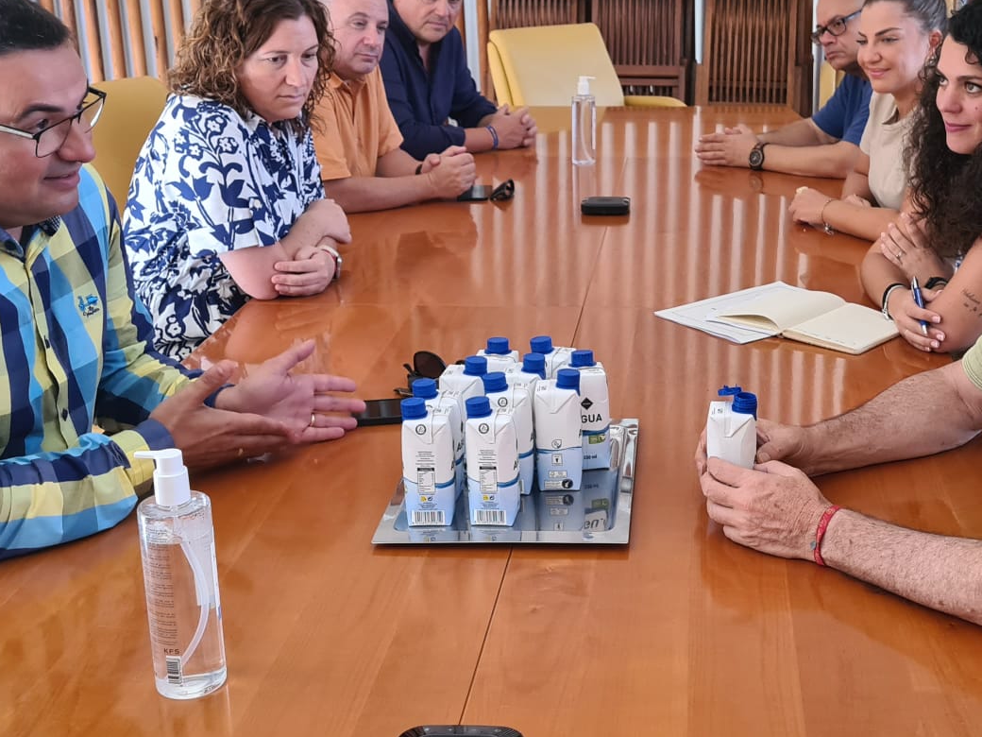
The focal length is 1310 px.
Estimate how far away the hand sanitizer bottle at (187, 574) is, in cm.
125.1
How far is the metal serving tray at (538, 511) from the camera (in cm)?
160.1
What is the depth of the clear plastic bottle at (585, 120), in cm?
397.9
